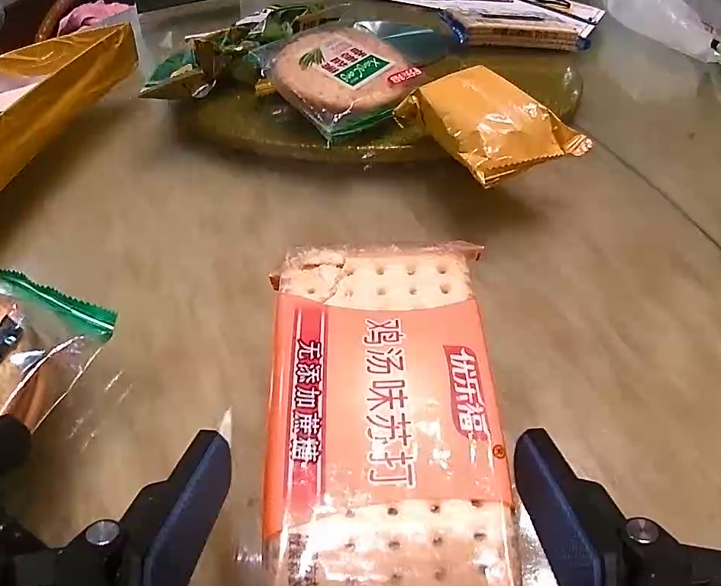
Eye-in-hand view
whats closer to the camera pixel 88,141 or pixel 363,30

pixel 363,30

Which is more close to camera, pixel 453,194 or pixel 562,413?

pixel 562,413

For pixel 683,67 and pixel 523,422, which is farther from the camera?

pixel 683,67

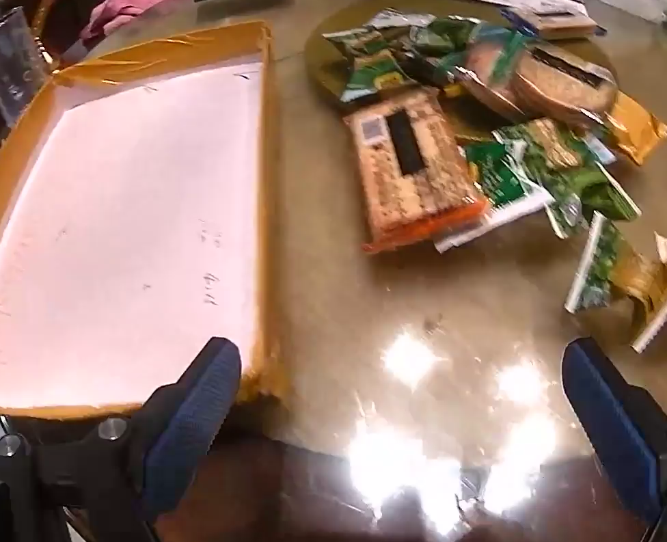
whats closer to the camera pixel 412,389 or pixel 665,24

pixel 412,389

Which is more close to camera, pixel 368,493 or pixel 450,76?

pixel 368,493

For pixel 184,335 and pixel 208,362, which is farther from the camera?

pixel 184,335

